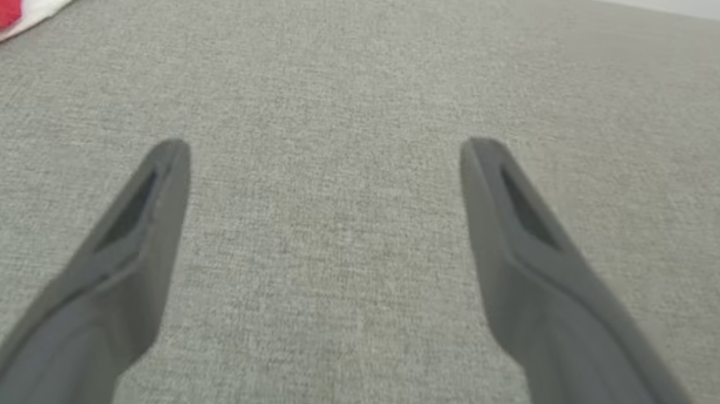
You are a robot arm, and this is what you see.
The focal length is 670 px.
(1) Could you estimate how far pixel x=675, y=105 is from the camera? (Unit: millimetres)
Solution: 346 millimetres, roughly.
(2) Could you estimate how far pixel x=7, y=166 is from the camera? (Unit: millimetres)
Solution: 228 millimetres, roughly.
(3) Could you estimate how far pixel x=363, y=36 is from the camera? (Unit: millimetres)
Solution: 339 millimetres, roughly.
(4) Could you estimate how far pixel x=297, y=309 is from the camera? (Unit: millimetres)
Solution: 207 millimetres, roughly.
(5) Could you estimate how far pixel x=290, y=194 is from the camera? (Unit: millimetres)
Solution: 240 millimetres, roughly.
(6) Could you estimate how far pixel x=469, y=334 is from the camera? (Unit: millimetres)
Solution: 212 millimetres, roughly.
